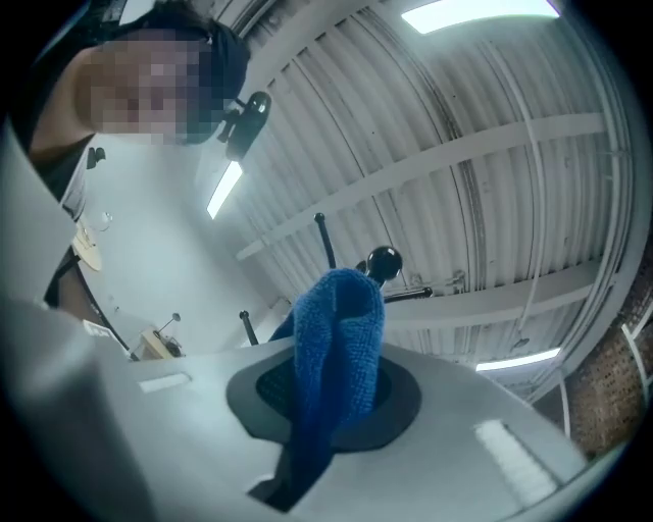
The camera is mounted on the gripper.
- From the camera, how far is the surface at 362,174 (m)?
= 1.394
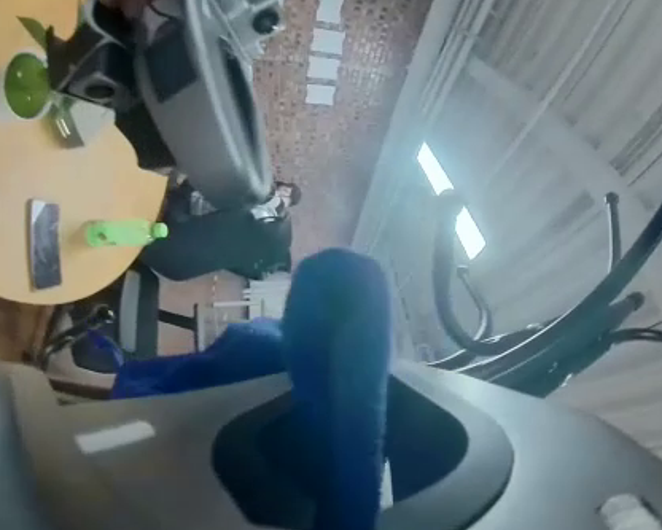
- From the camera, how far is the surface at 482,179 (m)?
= 1.861
